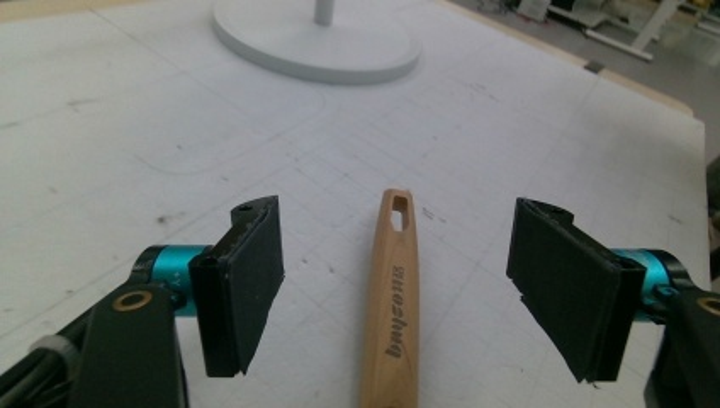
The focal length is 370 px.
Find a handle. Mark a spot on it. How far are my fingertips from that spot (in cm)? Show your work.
Where the fingertips would meet: pixel (391, 228), depth ≈ 11.4 cm
Handle: pixel (391, 306), depth ≈ 15.2 cm
Forward = object depth − fingertip depth = 15.2 − 11.4 = 3.8 cm
Right of the fingertips ≈ 0.3 cm
Down from the fingertips ≈ 3.5 cm
Distance = √(forward² + right² + down²) = √(3.8² + 0.3² + 3.5²) = 5.2 cm
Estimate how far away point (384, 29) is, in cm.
39.1
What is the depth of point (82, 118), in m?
0.227
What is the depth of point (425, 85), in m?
0.343
